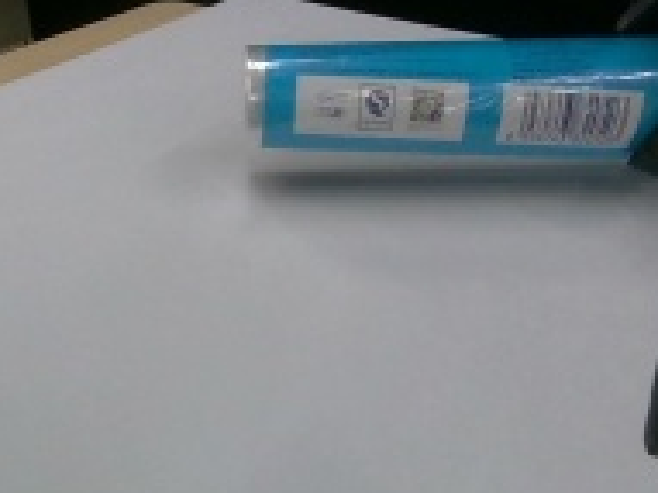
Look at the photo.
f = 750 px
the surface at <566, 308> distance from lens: 30.0 centimetres
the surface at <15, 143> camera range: 39.0 centimetres
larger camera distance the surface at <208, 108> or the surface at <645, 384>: The surface at <208, 108>
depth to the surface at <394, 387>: 25.4 centimetres
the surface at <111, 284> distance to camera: 29.0 centimetres
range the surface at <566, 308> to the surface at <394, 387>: 8.5 centimetres
